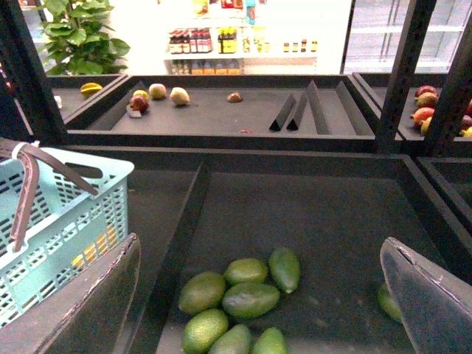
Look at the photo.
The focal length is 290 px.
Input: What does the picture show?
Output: A robot gripper's view of a dark produce display with green oval items, a pale basket at the left, and shelves of bottles in the background.
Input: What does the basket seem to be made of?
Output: Plastic, by the look of it
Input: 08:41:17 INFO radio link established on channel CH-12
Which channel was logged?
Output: CH-12
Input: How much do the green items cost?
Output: Can't tell from the photo
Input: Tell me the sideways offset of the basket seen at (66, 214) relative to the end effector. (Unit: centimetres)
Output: left 25.9 centimeters
